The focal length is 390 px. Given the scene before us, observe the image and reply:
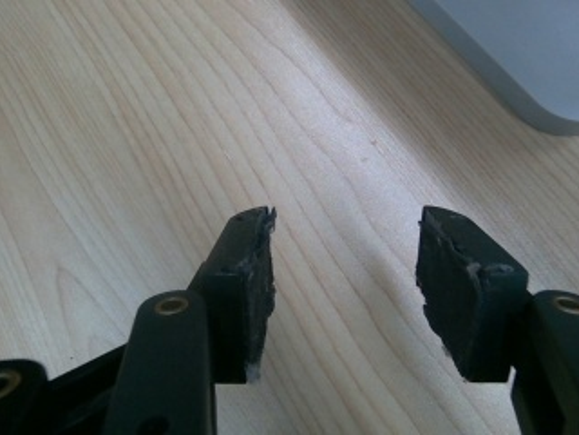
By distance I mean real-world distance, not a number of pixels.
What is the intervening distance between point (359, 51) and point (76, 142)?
12.6 cm

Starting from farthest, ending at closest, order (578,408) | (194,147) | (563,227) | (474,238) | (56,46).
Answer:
1. (56,46)
2. (194,147)
3. (563,227)
4. (474,238)
5. (578,408)

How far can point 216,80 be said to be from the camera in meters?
0.170

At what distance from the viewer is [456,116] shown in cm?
15.1

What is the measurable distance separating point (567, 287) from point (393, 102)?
0.094m

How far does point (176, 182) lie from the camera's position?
0.535 ft

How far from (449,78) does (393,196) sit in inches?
2.15

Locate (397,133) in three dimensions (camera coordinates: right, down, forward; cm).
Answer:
(4.3, -3.3, 15.3)

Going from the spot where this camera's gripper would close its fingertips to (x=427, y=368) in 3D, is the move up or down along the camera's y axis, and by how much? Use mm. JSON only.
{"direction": "down", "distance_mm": 46}

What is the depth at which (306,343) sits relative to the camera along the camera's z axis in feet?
0.465

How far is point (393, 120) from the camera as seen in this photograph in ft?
0.508

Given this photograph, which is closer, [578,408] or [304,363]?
[578,408]

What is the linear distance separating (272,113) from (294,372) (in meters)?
0.101

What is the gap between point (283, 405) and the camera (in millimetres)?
139

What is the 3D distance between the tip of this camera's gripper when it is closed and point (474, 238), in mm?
39

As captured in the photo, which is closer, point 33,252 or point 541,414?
point 541,414

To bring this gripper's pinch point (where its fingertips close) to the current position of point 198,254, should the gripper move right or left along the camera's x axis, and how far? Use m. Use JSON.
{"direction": "left", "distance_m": 0.051}

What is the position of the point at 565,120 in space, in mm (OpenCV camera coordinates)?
(100, -35, 135)

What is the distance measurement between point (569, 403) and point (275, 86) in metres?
0.147

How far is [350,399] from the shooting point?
0.445ft

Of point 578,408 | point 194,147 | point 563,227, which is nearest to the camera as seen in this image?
point 578,408

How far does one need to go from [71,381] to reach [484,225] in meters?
0.133

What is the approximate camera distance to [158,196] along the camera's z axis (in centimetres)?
16.3

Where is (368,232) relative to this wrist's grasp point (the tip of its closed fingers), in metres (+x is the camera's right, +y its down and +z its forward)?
(0.014, -0.001, 0.035)

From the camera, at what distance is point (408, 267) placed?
0.142 m

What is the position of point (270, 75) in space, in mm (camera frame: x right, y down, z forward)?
(-8, -60, 167)

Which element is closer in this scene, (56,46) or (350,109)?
(350,109)
